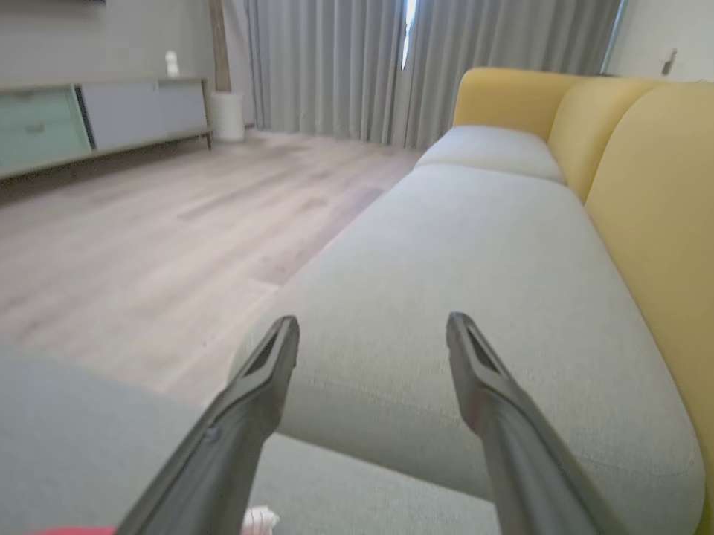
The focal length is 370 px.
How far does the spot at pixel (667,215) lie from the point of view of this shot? 62.8cm
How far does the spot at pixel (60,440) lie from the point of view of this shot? 28.3cm
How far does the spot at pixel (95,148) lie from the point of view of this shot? 201.5cm
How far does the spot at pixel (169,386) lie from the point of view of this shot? 81.4cm
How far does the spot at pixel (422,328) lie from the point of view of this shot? 45.9cm
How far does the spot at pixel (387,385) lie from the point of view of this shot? 40.4cm
